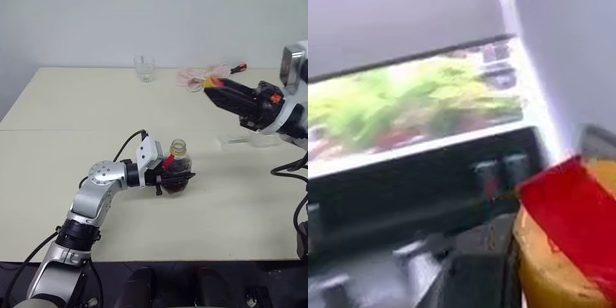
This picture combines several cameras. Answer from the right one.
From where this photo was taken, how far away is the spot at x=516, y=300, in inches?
3.1 inches
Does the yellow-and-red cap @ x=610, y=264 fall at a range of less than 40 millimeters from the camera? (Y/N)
N
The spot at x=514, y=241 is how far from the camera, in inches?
3.4 inches
